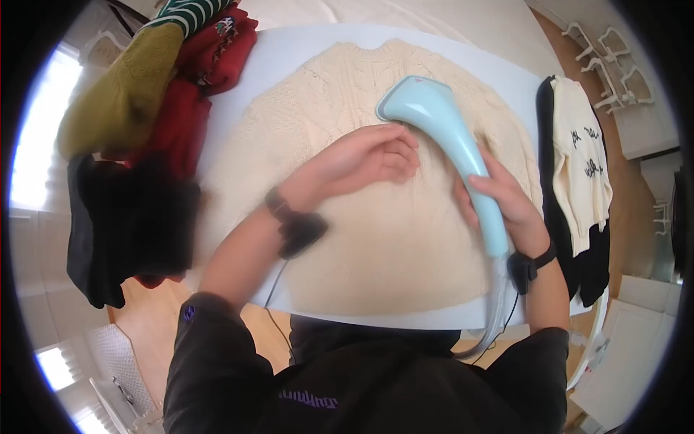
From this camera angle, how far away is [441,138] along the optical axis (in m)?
0.27

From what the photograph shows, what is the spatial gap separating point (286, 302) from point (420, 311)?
0.21 metres

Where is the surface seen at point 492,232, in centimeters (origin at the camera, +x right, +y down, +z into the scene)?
(19.6, 1.3, 25.9)

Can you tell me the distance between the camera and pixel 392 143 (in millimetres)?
308

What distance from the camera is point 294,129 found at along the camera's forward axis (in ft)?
1.05

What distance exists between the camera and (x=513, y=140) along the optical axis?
30.5 cm

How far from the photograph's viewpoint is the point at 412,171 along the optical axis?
0.949 feet

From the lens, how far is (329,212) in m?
0.32

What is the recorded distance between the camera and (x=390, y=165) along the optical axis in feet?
1.03

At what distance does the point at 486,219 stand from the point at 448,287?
4.96 inches

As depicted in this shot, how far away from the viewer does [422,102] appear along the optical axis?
0.27 metres

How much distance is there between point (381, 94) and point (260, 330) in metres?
1.18

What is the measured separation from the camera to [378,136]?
0.26 meters

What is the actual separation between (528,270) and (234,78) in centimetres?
61.1

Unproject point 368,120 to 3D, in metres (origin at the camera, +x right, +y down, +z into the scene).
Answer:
(0.031, -0.162, 0.326)

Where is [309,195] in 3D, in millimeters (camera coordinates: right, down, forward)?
(-50, -34, 279)
